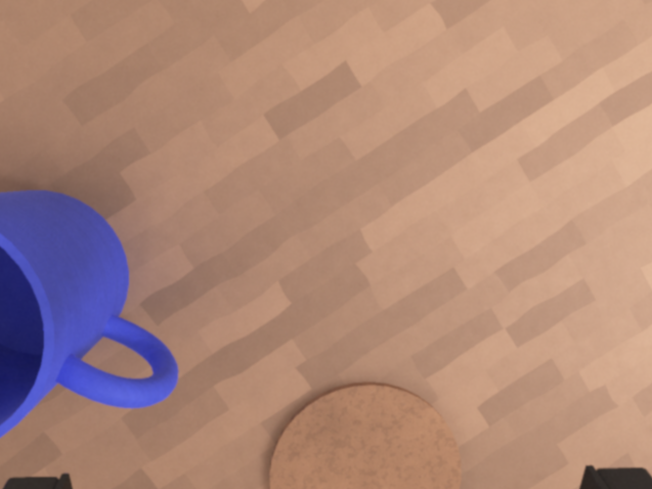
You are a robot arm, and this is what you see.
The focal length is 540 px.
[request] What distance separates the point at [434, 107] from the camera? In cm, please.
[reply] 25.2
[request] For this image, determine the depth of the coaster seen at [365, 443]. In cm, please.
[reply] 26.6
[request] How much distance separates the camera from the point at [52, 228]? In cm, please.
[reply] 18.5
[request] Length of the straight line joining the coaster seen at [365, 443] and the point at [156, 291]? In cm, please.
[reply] 12.6
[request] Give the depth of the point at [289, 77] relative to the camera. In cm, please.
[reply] 24.3
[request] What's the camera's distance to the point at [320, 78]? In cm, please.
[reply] 24.5
